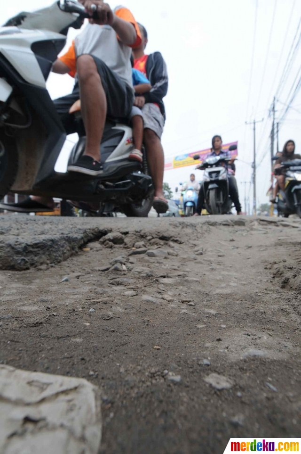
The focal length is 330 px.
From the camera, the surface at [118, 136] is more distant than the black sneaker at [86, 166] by 0.37 metres.
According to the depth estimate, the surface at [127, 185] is 2.64 metres from the camera.
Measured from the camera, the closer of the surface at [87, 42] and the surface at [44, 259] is the surface at [44, 259].
